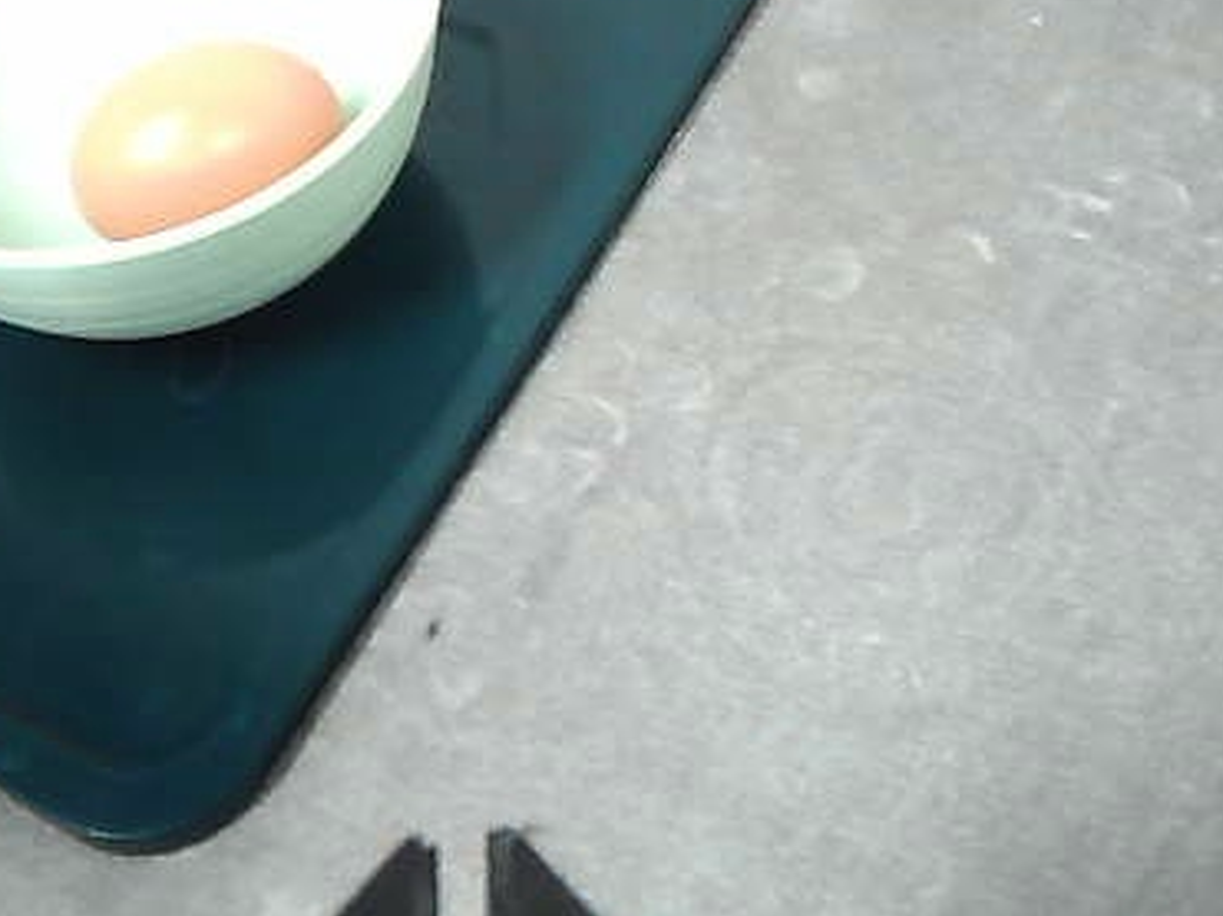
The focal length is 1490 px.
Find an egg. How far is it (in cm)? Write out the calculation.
Position in the image: (219, 117)
Edges: (75, 190), (314, 70)
Span in pixels = sqrt((314 - 75)^2 + (190 - 70)^2) = 267 px
Actual span ≈ 5.7 cm
Depth = focal length * actual span / span in pixels = 1490 * 5.7 / 267 = 31.8 cm
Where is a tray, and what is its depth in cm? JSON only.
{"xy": [87, 563], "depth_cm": 30.1}
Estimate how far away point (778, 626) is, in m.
0.284
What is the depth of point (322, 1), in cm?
33.5
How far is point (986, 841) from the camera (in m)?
0.260
